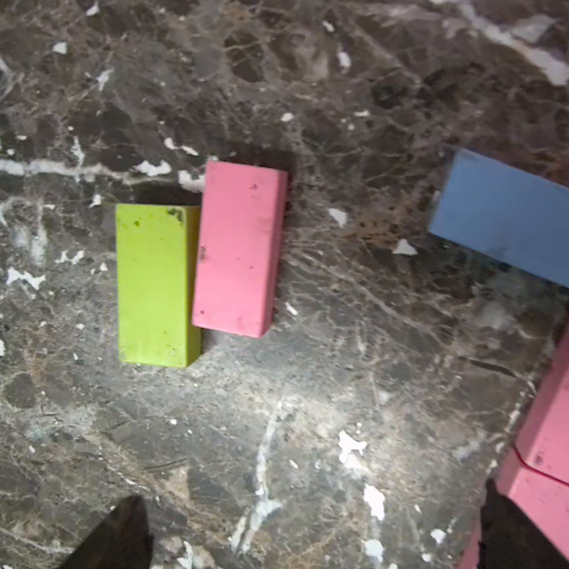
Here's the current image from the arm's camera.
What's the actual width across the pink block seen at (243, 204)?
Approximately 3.1 cm.
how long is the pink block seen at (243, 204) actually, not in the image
Approximately 5.9 cm.
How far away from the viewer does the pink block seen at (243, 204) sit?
Approximately 16.5 cm.
